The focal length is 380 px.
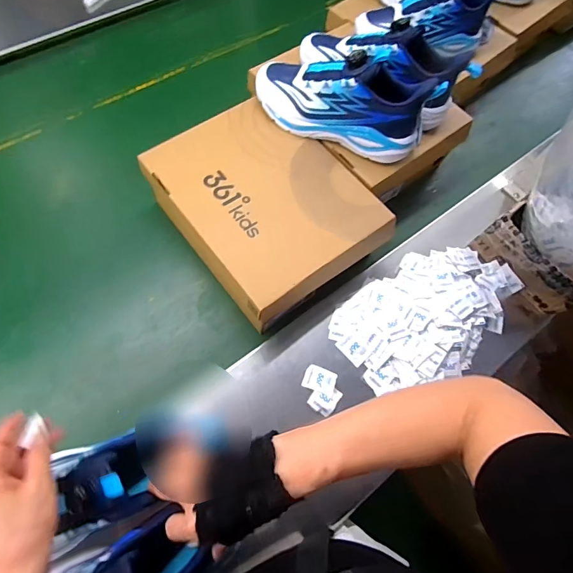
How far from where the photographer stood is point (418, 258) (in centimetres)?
63.6

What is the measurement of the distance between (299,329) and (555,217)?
37.6 centimetres

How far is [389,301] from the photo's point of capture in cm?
58.5

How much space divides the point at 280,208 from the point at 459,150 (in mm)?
462

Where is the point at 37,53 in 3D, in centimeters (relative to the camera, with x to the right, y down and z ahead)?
(-53.8, -50.2, 75.6)

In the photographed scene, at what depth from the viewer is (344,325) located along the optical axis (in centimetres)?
57.5

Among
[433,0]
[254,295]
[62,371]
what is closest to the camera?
[254,295]

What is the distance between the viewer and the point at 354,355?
22.16 inches

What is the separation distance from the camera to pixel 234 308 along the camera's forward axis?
1.964ft

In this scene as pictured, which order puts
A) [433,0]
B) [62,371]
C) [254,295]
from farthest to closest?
[433,0], [62,371], [254,295]

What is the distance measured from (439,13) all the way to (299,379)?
2.126 ft

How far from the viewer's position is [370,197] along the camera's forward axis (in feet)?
1.86

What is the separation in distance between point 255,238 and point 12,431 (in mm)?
342

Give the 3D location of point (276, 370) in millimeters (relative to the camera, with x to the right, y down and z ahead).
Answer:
(-15, 119, 549)

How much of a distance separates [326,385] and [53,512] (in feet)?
1.11

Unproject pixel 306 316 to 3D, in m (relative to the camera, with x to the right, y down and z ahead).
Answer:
(0.029, 0.046, 0.592)

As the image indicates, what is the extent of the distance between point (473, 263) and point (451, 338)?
0.15 metres

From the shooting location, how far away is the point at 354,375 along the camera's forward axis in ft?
1.82

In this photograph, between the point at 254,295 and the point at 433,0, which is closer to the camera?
the point at 254,295

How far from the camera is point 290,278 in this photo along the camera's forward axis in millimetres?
501

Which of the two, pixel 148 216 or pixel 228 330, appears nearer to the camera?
pixel 228 330

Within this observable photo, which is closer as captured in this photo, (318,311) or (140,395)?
(140,395)

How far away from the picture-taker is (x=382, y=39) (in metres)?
0.56
